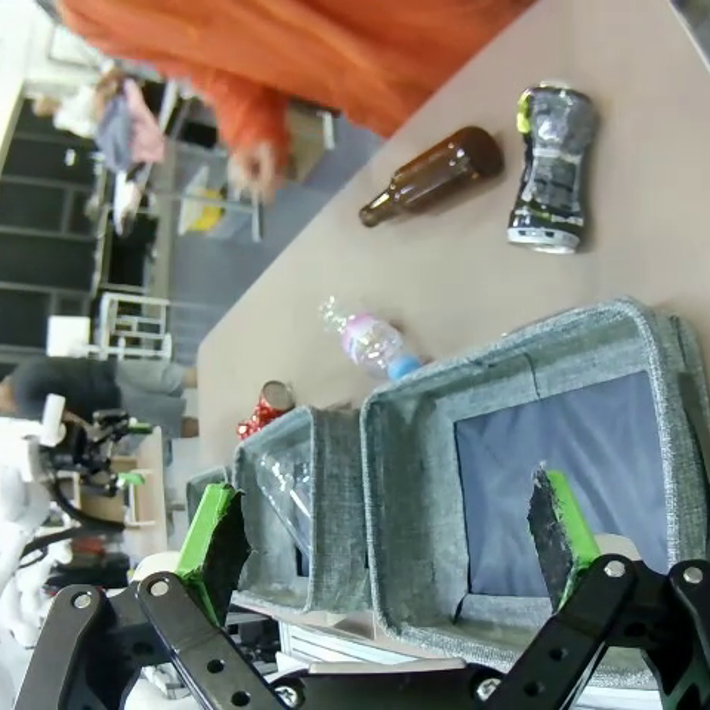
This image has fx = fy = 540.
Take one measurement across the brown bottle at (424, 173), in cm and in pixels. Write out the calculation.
True size ≈ 5.0 cm
Opposite edges: (416, 157), (439, 202)
Size in the image = √((439 - 416)² + (202 - 157)²) = 51 px
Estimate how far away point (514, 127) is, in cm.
45.9
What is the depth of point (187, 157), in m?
4.07
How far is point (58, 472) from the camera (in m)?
0.74
